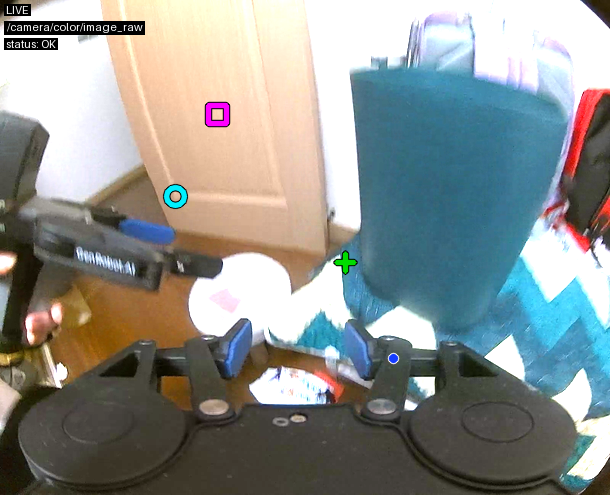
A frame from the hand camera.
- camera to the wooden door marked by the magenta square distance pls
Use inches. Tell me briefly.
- 30.1 inches.
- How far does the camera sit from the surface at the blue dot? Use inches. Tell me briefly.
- 3.2 inches, roughly.
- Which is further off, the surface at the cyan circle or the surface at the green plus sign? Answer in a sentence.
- The surface at the cyan circle is further.
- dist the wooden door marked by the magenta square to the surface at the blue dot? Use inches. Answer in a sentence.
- I'd say 34.5 inches.
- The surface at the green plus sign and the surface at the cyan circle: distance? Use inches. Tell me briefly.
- Estimated: 36.3 inches.
